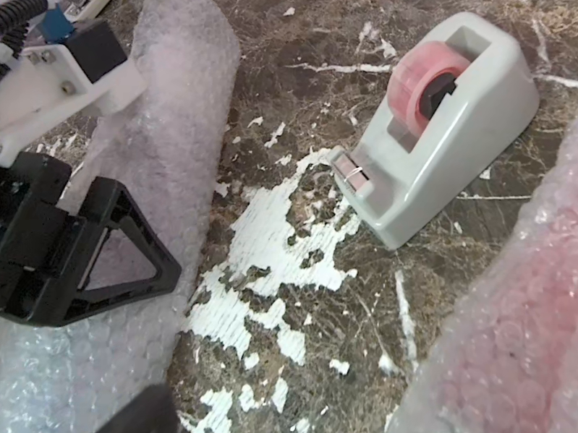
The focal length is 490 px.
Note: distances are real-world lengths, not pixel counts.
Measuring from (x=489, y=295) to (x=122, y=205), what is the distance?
0.612ft

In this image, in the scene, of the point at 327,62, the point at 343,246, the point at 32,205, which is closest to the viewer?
the point at 32,205

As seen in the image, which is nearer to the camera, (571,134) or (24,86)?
(571,134)

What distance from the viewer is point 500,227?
0.769 ft

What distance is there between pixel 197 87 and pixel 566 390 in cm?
28.4

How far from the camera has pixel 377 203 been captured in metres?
0.244

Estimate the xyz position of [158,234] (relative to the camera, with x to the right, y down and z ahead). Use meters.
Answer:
(-0.072, 0.007, 0.317)

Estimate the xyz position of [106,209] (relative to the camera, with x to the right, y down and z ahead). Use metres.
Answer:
(-0.083, -0.006, 0.264)

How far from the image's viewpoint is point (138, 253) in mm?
295

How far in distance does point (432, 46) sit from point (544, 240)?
10.8cm

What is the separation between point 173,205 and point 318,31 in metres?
0.160

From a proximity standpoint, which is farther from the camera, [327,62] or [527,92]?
[327,62]

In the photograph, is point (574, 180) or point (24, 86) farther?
point (24, 86)

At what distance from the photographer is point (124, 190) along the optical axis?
27.1 centimetres

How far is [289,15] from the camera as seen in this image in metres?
0.396

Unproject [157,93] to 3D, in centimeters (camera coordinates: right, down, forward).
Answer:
(-8.0, -7.5, 32.9)

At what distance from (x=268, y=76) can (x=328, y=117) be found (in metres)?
0.076

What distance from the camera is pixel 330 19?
0.368 m

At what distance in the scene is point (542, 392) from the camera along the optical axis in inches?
5.73

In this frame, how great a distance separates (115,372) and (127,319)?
2.5 centimetres

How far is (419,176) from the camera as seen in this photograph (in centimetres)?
23.6

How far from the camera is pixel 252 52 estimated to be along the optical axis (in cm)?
40.2

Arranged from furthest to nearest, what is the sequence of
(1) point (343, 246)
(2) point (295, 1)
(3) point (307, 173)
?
(2) point (295, 1), (3) point (307, 173), (1) point (343, 246)
